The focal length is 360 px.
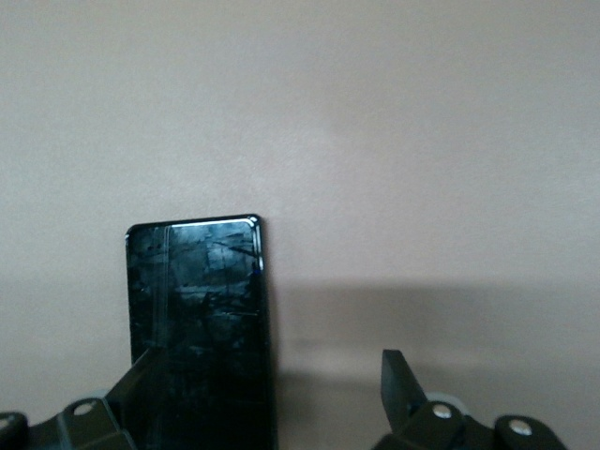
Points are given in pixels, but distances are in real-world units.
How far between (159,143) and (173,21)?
0.072 m

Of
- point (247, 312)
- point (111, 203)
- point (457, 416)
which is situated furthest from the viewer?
point (111, 203)

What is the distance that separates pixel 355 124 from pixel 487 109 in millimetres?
71

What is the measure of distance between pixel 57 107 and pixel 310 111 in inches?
5.85

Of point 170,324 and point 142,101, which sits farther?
point 142,101

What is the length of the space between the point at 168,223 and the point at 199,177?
31 millimetres

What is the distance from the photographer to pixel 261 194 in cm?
19.9

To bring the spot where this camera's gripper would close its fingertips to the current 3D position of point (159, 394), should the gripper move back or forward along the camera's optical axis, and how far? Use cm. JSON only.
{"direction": "back", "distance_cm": 2.2}

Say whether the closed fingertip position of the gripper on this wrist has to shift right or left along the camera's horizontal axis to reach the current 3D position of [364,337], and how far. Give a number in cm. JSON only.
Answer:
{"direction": "right", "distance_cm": 4.3}

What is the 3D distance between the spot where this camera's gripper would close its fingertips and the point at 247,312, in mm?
31

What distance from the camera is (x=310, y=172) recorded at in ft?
0.649

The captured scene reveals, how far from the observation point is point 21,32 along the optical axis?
21.4 cm

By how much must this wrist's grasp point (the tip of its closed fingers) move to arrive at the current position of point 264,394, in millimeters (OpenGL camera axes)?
(-8, -24, -17)

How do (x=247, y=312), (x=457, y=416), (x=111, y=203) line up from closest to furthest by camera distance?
(x=457, y=416) → (x=247, y=312) → (x=111, y=203)

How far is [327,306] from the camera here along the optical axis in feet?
0.636

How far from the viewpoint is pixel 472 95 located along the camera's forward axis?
0.193 m

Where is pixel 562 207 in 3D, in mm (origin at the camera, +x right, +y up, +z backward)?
(135, 10, -186)

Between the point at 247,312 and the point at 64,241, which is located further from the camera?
the point at 64,241

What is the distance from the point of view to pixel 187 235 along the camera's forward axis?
0.621ft

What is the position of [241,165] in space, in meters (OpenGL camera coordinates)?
(-0.034, 0.034, -0.201)

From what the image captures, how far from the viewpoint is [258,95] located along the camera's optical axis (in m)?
0.202

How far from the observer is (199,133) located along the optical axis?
203 millimetres

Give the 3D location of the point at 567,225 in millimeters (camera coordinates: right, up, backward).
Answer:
(137, 1, -186)

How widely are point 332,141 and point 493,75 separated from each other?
9.3cm

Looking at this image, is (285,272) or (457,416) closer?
(457,416)

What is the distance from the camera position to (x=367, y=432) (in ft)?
0.619

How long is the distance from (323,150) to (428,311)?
0.335 feet
